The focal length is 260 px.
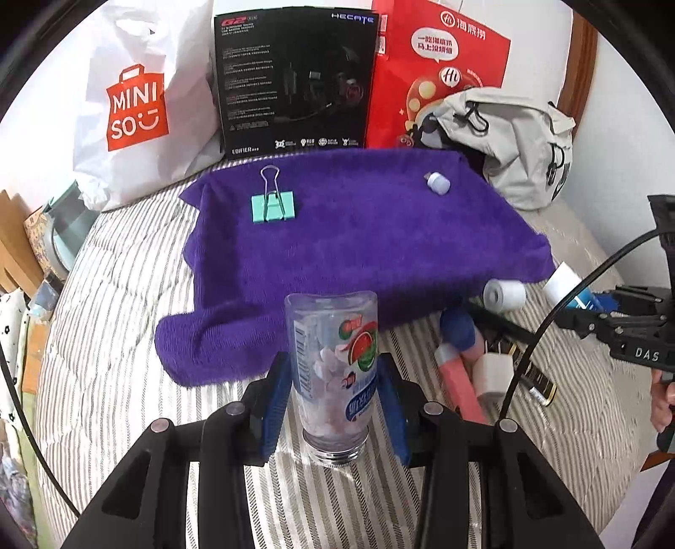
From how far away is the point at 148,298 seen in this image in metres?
0.193

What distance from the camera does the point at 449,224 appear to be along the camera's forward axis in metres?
0.260

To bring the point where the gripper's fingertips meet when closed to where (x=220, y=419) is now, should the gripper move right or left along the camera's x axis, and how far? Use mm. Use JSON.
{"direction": "left", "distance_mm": 34}

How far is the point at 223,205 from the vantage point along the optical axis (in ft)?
0.773

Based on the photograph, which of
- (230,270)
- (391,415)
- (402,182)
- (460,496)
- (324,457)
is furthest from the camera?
(402,182)

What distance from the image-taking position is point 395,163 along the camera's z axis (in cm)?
30.1

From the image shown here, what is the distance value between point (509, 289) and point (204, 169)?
40.7 cm

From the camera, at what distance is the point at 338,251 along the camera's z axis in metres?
0.224

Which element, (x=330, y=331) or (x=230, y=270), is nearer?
(x=330, y=331)

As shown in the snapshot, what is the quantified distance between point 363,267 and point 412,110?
0.269m

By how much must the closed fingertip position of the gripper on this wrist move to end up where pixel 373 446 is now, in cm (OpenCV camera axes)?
(2.5, 6.0, 0.8)

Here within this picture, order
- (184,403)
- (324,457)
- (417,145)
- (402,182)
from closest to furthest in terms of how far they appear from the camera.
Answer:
(324,457), (184,403), (402,182), (417,145)

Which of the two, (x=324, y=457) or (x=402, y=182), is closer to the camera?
(x=324, y=457)

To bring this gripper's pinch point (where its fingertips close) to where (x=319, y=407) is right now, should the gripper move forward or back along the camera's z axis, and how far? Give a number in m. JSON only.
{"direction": "back", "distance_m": 0.039}

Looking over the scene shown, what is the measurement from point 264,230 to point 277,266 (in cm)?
4.8

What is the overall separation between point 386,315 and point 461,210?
0.659ft

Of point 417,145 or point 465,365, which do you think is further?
point 417,145

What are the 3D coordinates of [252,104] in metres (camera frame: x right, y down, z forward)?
(-0.110, -0.254, 0.271)

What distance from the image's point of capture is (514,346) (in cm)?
17.0

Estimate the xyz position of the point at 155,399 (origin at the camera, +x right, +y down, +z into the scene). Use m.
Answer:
(-0.129, 0.077, 0.143)

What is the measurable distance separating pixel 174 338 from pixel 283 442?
0.090 meters

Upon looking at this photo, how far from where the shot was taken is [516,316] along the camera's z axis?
198 mm

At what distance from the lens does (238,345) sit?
0.455 feet

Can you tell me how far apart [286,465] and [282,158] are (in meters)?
0.291

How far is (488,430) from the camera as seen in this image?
65mm

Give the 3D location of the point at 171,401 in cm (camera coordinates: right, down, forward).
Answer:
(-11.4, 7.6, 14.5)

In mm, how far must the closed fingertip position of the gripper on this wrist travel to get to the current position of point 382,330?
64
